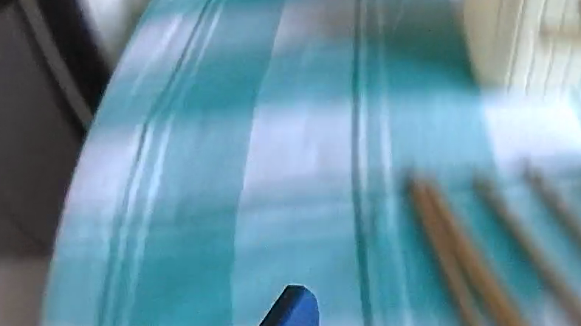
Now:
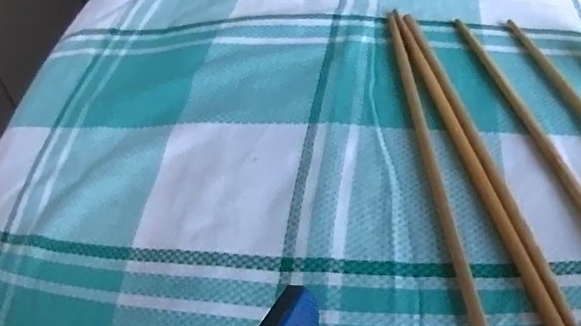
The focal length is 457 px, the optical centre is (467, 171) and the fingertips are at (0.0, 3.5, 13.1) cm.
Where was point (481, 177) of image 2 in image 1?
out of view
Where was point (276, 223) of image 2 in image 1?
out of view
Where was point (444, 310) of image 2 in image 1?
out of view
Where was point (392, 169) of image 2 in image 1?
out of view
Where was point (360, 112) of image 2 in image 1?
[410, 309]
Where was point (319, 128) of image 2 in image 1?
out of view
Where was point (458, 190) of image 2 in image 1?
out of view
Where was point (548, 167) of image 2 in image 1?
out of view
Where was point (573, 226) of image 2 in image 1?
out of view
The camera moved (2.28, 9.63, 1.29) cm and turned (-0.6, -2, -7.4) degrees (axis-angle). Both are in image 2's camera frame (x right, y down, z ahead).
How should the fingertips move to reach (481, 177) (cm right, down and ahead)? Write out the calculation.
Match in image 1: out of view, so can't triangulate
Estimated depth ~ 21.0 cm
Right of the camera = (x - centre x) * depth / focal length = (481 - 467) * 21.0 / 457 = 0.6 cm
Down from the camera = (y - centre y) * depth / focal length = (177 - 171) * 21.0 / 457 = 0.3 cm
From the fingertips = (right, down, depth) - fingertips = (0.6, 0.3, 21.0) - (0.0, 3.5, 13.1) = (0.6, -3.2, 7.9) cm
Would closing now pinch that exact spot? no
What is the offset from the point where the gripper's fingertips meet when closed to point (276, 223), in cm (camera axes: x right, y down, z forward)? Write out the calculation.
Match in image 1: out of view, so can't triangulate
Estimated depth ~ 18.3 cm
Right of the camera ~ -8.2 cm
Down from the camera ~ 2.2 cm
From the fingertips = (right, down, depth) - fingertips = (-8.2, 2.2, 18.3) - (0.0, 3.5, 13.1) = (-8.2, -1.3, 5.2) cm
Would closing now pinch that exact spot? no
